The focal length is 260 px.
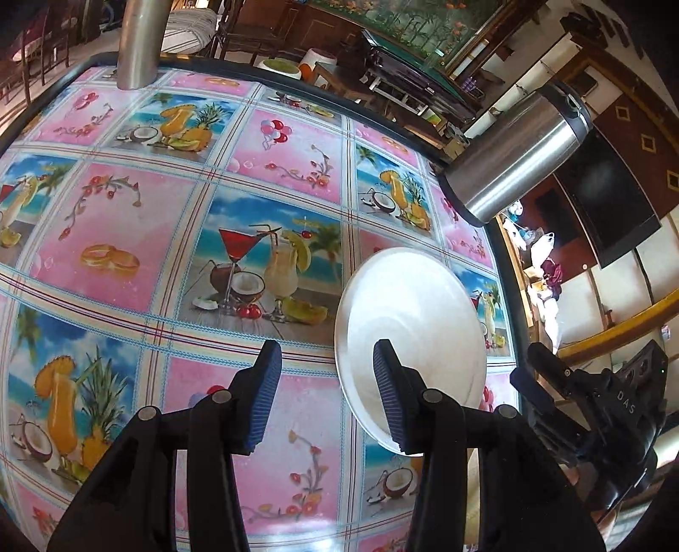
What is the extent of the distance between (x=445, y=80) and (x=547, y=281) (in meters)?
1.756

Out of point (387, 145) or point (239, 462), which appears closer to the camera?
point (239, 462)

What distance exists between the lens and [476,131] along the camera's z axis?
2.318 meters

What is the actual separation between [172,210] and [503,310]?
1.466 feet

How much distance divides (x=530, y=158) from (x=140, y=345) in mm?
501

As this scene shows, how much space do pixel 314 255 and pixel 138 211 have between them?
15.6 centimetres

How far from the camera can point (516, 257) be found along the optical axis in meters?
1.483

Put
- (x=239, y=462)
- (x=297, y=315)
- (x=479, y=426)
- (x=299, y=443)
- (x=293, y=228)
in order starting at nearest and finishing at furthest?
(x=479, y=426) → (x=239, y=462) → (x=299, y=443) → (x=297, y=315) → (x=293, y=228)

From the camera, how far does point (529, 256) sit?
1513mm

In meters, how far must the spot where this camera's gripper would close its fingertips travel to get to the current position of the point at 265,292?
0.078

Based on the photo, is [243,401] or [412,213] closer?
[243,401]

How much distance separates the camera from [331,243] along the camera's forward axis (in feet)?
0.777

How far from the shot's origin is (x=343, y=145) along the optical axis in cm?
31.7

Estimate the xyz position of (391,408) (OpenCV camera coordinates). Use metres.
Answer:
(0.023, 0.047, 0.083)

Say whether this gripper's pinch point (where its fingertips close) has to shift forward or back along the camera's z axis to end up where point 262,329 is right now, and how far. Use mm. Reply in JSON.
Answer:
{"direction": "forward", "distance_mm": 46}

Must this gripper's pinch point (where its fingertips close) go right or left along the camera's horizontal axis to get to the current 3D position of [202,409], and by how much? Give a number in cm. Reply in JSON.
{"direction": "left", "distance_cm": 3.8}

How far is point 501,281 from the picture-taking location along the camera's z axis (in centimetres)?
37.7

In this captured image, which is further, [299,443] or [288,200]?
[288,200]

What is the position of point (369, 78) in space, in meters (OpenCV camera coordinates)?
(0.310, -1.411, 1.437)

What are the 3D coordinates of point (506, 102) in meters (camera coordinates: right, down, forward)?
(1.978, -1.923, 1.856)

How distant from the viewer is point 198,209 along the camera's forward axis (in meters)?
0.191

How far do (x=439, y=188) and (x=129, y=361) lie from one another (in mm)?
466

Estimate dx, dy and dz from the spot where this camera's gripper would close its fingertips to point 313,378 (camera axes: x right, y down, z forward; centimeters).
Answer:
(-0.9, 3.7, 4.7)

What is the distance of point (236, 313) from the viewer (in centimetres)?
17.3

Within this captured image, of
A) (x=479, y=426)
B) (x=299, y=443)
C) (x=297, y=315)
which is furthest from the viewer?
(x=297, y=315)

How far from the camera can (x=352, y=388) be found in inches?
5.06

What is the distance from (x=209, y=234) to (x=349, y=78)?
5.712ft
